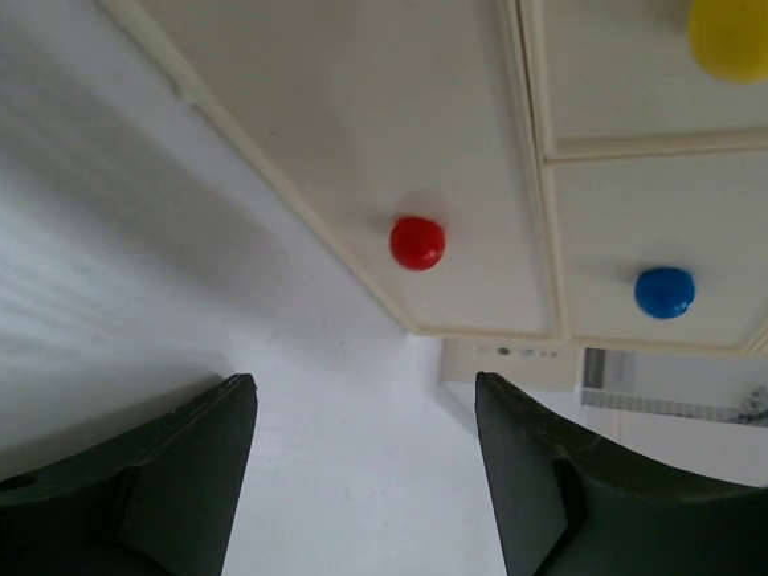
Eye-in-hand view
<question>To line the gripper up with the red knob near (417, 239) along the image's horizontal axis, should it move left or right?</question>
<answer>right</answer>
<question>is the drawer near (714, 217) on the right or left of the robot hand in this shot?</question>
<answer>right</answer>
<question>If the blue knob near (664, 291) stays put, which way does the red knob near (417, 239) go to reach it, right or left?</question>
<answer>right</answer>
